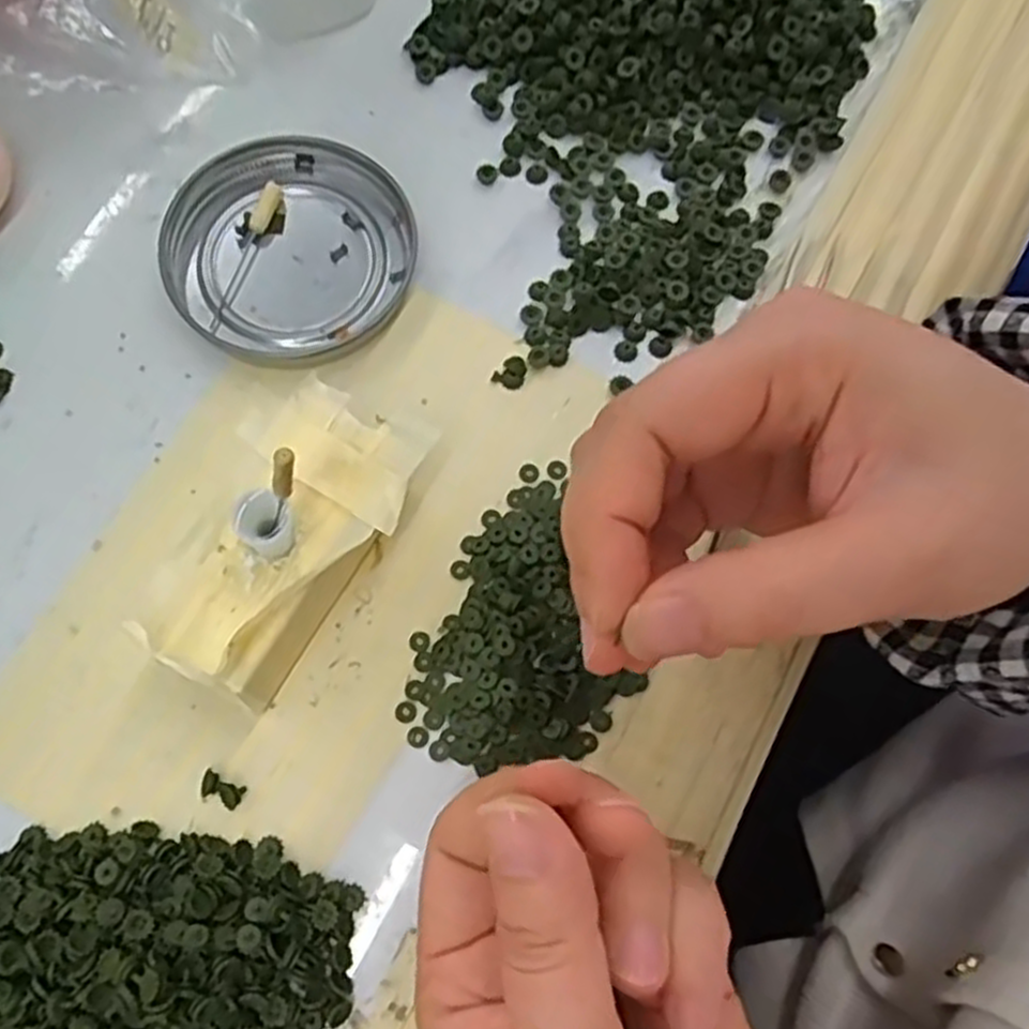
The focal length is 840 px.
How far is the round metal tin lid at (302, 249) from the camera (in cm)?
27.1
